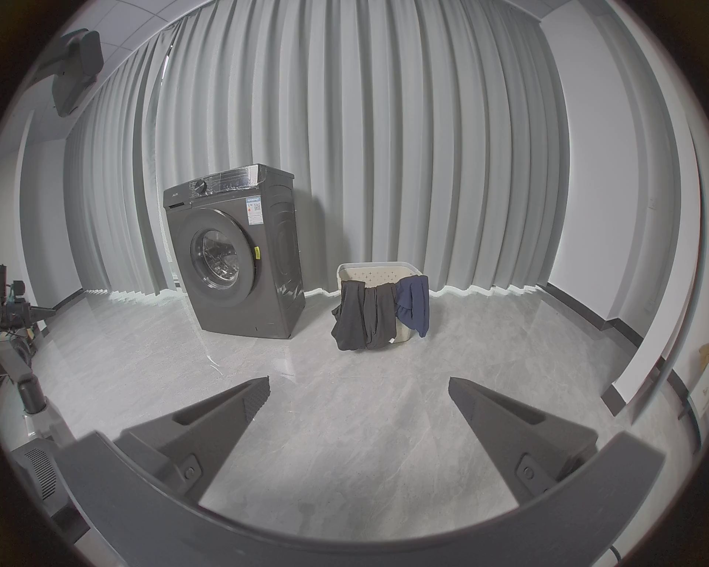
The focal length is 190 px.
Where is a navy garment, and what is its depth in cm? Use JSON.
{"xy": [412, 290], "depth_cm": 76.4}
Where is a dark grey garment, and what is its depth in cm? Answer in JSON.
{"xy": [365, 313], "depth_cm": 77.1}
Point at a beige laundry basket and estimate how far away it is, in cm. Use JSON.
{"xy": [370, 272], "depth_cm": 101.3}
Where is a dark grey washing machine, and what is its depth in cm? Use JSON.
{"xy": [232, 221], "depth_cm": 66.2}
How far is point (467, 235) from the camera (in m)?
1.237
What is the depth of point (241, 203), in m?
0.666
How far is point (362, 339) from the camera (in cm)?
79.6
